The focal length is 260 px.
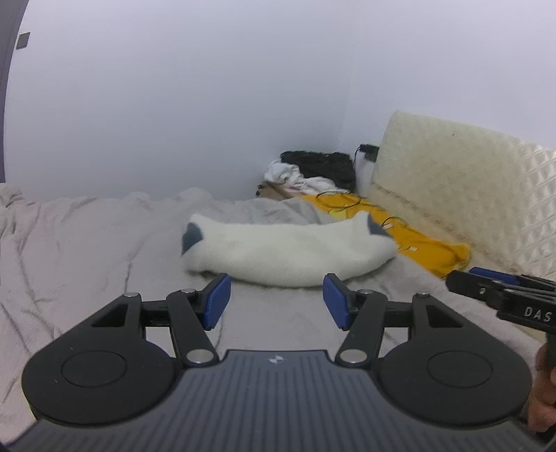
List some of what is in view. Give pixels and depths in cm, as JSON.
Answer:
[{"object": "white fleecy garment", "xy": [288, 254], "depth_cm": 60.7}, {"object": "grey rumpled sheet", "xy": [86, 243], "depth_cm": 56.6}]

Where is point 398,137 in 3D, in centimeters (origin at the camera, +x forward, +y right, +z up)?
(110.0, 57.3, 42.4)

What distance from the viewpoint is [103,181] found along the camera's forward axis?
1.187 m

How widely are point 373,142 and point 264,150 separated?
0.618 metres

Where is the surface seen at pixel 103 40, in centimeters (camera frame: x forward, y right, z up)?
(85.2, -88.3, 94.7)

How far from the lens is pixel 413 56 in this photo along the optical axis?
100.1cm

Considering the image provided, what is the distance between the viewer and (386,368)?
55 millimetres

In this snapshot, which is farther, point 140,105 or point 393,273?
point 140,105

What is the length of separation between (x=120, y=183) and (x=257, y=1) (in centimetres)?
124.1

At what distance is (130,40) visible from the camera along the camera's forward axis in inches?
36.02

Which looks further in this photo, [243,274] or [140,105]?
[140,105]

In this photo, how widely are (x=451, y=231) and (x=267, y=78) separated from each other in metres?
1.174

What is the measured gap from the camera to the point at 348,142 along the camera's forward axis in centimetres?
153.1

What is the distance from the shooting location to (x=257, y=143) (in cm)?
140.7

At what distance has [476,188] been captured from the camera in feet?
2.602

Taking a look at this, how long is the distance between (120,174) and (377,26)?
169.1 centimetres

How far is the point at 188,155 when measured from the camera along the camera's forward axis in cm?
130.6

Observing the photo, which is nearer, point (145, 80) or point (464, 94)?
point (464, 94)
